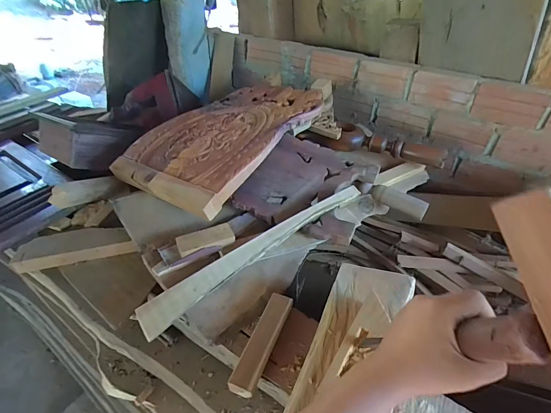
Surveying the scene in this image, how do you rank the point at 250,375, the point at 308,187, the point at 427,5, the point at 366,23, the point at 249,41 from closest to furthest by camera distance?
the point at 250,375 < the point at 308,187 < the point at 427,5 < the point at 366,23 < the point at 249,41

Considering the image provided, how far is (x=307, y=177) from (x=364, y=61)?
1.718ft

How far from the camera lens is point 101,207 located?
865mm

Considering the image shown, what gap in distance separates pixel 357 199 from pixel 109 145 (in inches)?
28.61

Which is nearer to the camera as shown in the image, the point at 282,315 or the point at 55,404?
the point at 282,315

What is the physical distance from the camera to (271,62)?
4.259 feet

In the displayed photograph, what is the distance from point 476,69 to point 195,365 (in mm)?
1089

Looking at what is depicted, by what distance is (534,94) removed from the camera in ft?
2.803

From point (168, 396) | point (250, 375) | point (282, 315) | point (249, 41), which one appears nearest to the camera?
point (250, 375)

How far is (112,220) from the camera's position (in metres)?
0.819

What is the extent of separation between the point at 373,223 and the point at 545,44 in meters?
0.628

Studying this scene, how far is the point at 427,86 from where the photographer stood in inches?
39.49

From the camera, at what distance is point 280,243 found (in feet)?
2.212

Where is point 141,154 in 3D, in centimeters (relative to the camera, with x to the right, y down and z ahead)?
(-32.7, -12.7, 81.4)

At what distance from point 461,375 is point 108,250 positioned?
71.6cm

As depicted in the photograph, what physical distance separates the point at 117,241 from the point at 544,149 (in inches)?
44.23

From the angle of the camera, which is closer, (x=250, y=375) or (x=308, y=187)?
(x=250, y=375)

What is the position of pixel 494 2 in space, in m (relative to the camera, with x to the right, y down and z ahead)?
(0.545, -0.508, 0.827)

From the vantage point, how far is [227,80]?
4.561 ft

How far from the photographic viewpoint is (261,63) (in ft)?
4.350

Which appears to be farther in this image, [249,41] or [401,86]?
[249,41]

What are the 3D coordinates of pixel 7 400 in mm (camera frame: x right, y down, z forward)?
(-1039, 752, 1290)

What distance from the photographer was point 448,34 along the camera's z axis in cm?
94.2
